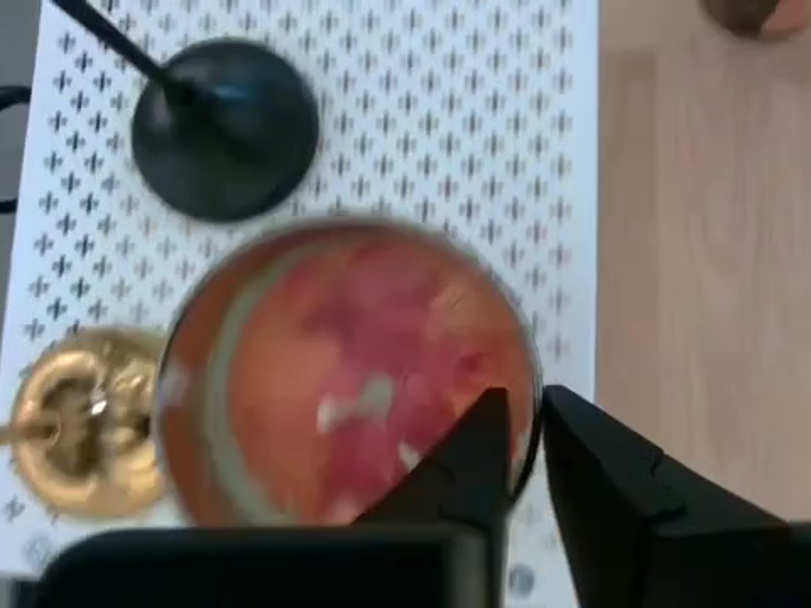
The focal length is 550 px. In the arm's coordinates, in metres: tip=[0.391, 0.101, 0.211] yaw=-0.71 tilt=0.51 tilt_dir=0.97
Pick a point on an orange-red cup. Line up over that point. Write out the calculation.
Orange-red cup: pixel (347, 380)
Where the gripper would land: (510, 400)
Offset right in the image ≈ -0.036 m
Offset up in the image ≈ 0.005 m
Image right, in the arm's axes = (cos(yaw), sin(yaw)) = (cos(-0.71), sin(-0.71)) = (0.758, -0.652)
Image up, in the arm's axes = (-sin(yaw), cos(yaw)) = (0.652, 0.758)
Move = offset right * image right + offset up * image up = -0.036 * (0.758, -0.652) + 0.005 * (0.652, 0.758) = (-0.024, 0.027) m
New position = tip + move = (0.391, 0.101) + (-0.024, 0.027) = (0.367, 0.128) m
Length of the move = sqrt((-0.024)^2 + 0.027^2) = 0.036 m
Lined up before moving (within 0.02 m)? 0.036 >= 0.02, so no
